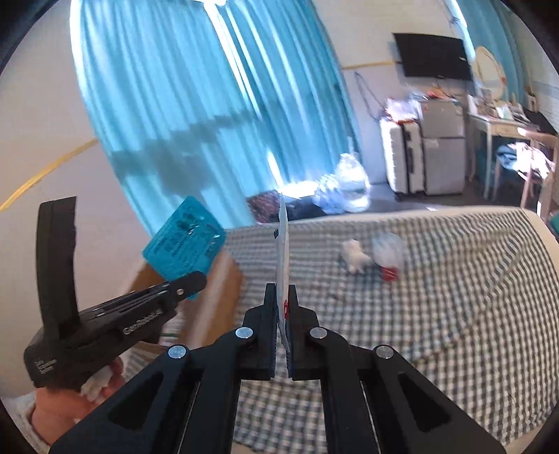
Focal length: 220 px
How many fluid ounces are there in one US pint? 16 fluid ounces
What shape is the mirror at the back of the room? The mirror is oval.
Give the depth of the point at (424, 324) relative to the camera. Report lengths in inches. approximately 11.1 inches
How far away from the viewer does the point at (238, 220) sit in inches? approximately 61.2 inches
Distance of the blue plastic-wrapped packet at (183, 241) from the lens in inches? approximately 7.3 inches
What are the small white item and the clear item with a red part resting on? They are resting on the checkered cover of the bed.
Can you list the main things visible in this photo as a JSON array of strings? ["robot gripper", "hand", "teal packet", "cardboard box", "checkered bed cover", "curtains", "wall-mounted screen", "suitcases", "mirror", "table", "clear plastic bottle"]
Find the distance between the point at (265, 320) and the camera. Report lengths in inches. approximately 3.5 inches
